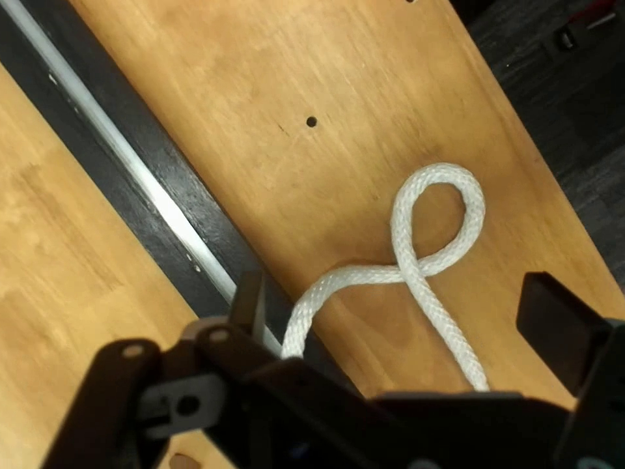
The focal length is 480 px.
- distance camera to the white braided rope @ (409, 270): 0.409 meters
